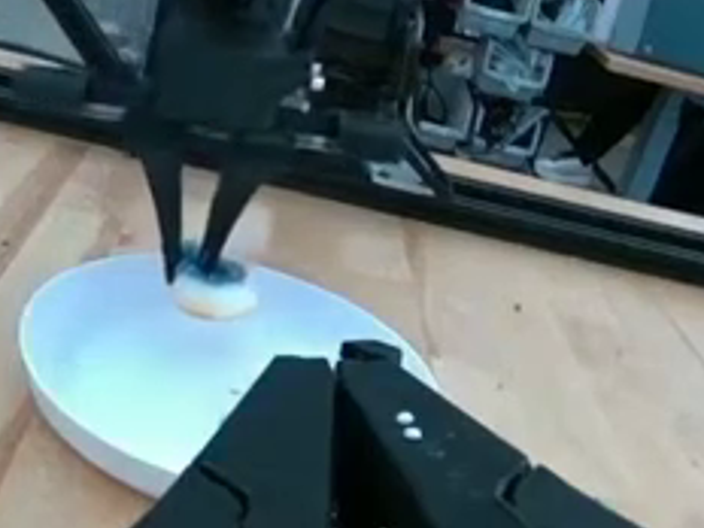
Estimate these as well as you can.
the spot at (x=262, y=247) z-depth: 617 mm
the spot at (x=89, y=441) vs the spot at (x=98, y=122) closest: The spot at (x=89, y=441)
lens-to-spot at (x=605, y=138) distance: 2322 mm
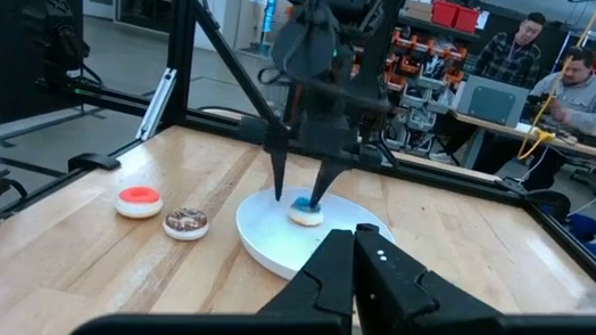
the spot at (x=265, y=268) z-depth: 382 mm
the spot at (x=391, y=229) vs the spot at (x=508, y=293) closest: The spot at (x=508, y=293)
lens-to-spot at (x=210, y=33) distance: 660 mm
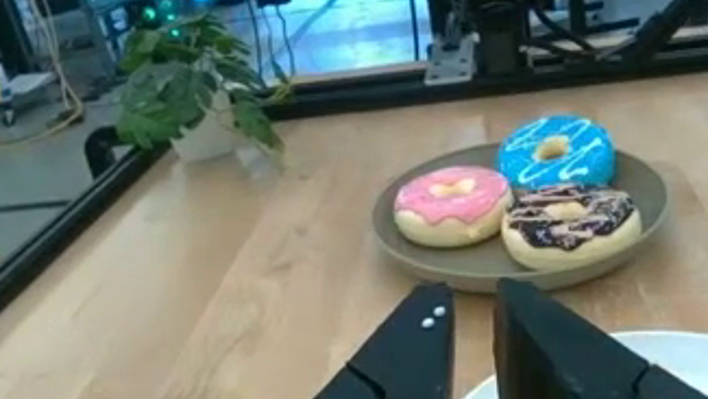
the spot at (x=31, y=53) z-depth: 3944 mm
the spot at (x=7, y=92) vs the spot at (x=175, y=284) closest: The spot at (x=175, y=284)
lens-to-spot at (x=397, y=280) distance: 446 mm
